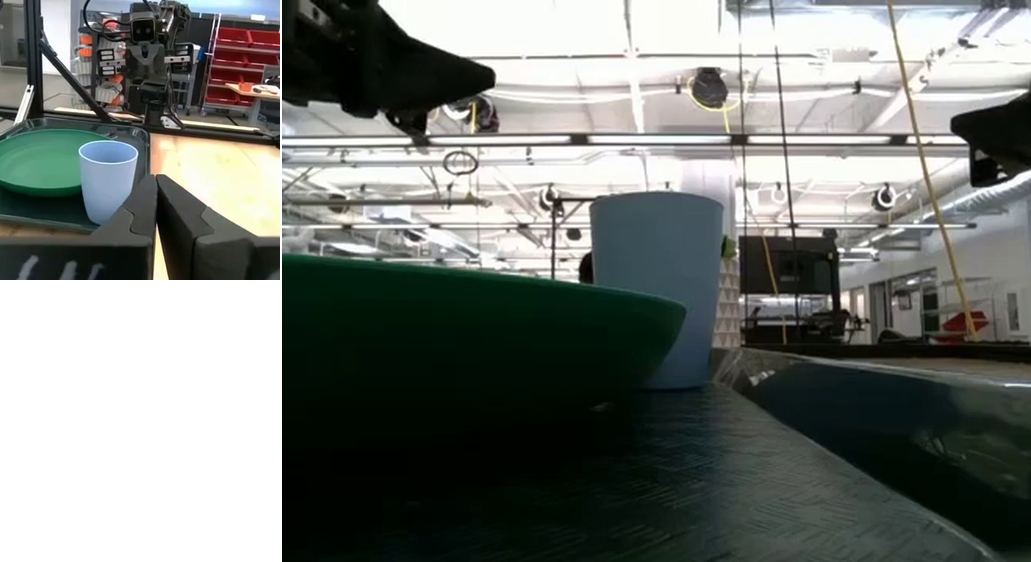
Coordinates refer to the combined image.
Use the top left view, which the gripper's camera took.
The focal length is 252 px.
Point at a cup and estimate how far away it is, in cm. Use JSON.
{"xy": [107, 180], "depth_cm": 31.3}
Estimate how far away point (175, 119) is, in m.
0.754
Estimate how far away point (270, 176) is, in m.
0.533
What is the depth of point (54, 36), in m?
4.704
